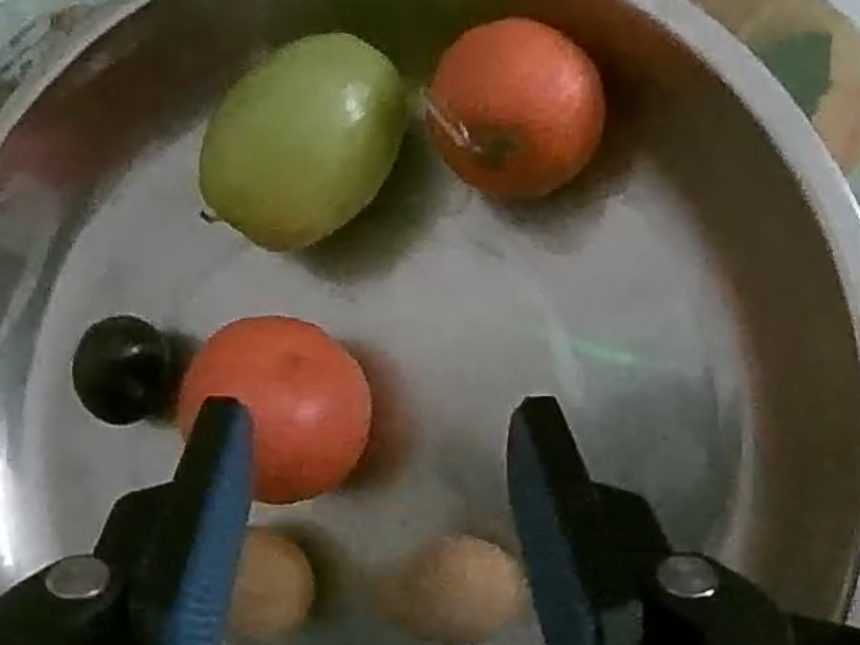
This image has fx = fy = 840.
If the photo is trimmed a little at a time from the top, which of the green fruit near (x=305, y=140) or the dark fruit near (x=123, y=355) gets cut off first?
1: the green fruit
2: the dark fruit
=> 1
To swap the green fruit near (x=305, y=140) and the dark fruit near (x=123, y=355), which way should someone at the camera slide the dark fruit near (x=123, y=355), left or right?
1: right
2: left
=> 1
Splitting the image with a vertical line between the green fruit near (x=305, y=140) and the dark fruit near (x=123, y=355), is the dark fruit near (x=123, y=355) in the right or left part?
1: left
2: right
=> 1
